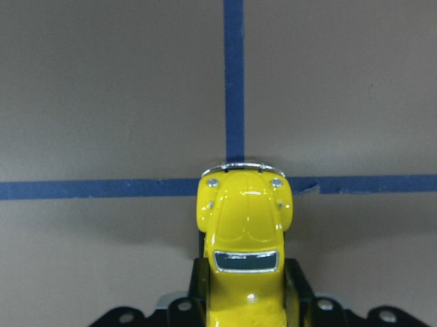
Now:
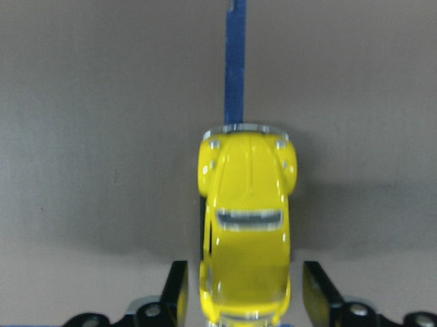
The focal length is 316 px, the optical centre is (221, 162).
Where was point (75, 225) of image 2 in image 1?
out of view
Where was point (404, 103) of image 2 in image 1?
out of view
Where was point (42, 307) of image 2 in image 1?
out of view
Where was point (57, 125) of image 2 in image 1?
out of view
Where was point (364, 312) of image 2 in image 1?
on the gripper
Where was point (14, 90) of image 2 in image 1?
out of view
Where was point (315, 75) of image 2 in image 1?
out of view
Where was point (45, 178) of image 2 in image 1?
out of view
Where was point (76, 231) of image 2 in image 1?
out of view
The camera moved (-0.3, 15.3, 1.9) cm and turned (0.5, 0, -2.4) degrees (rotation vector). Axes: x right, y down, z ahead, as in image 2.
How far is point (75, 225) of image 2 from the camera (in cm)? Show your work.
Match in image 1: out of view, so can't triangulate
Estimated depth ~ 17.1 cm
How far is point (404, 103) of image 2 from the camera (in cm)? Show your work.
Match in image 1: out of view, so can't triangulate
Estimated depth ~ 16.7 cm
